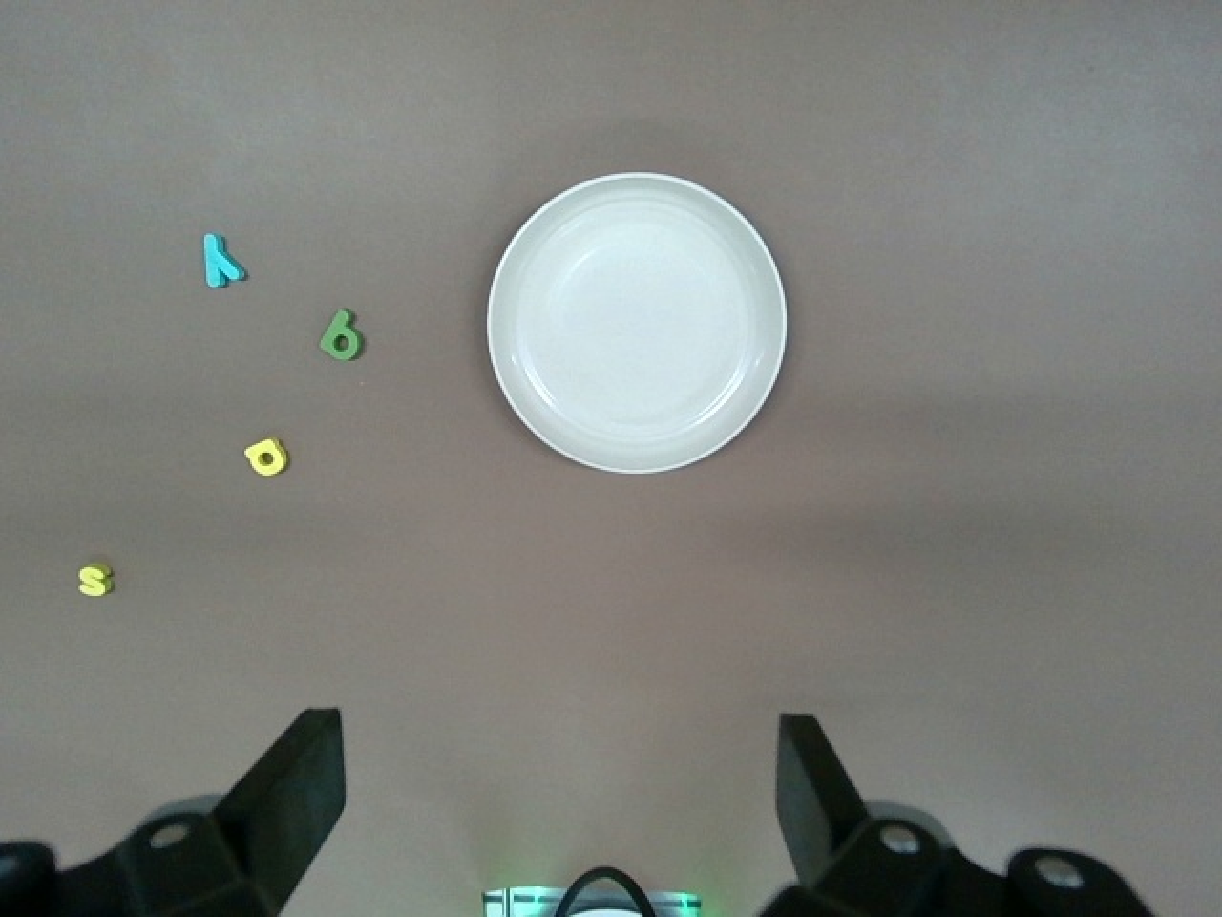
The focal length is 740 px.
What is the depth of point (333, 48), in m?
0.46
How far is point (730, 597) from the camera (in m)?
0.57
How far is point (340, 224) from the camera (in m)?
0.49
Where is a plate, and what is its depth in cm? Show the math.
Position in the image: (638, 297)
Opposite edges: (636, 172), (636, 472)
Span in the image = 472 - 172 = 300 px
Real span ~ 19.8 cm
Depth = focal length * real span / span in the image = 740 * 19.8 / 300 = 48.8 cm
